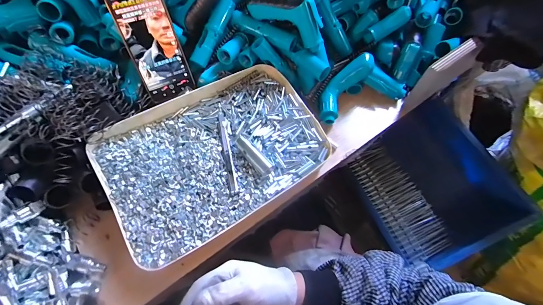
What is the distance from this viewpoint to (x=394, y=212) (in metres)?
0.695

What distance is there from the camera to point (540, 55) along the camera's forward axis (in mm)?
443

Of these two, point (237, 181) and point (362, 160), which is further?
point (362, 160)

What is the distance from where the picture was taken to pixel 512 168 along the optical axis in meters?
0.646

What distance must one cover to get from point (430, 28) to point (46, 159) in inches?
26.71

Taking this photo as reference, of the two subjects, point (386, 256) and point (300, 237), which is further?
point (300, 237)

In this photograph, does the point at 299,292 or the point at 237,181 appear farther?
the point at 237,181

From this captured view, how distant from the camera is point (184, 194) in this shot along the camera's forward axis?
1.313 feet

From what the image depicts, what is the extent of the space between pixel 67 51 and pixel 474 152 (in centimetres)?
80.9

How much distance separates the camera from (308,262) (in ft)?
1.847

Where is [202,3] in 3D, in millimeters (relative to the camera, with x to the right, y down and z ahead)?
(-113, -244, 461)

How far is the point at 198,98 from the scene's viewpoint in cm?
48.6

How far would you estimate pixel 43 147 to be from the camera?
0.403 metres

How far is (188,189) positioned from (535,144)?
0.613 meters

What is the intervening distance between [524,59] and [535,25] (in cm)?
5.0

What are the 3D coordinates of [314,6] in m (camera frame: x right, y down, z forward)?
(0.069, -0.234, 0.448)

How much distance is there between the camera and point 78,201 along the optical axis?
435 mm

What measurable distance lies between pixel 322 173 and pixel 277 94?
161mm

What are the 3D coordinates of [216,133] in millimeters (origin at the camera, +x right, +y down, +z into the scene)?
(-88, -32, 456)

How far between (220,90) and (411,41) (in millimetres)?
361

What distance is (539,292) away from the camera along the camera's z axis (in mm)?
691

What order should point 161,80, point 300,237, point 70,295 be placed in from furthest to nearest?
1. point 300,237
2. point 161,80
3. point 70,295

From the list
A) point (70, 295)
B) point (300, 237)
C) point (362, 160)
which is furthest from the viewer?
point (362, 160)
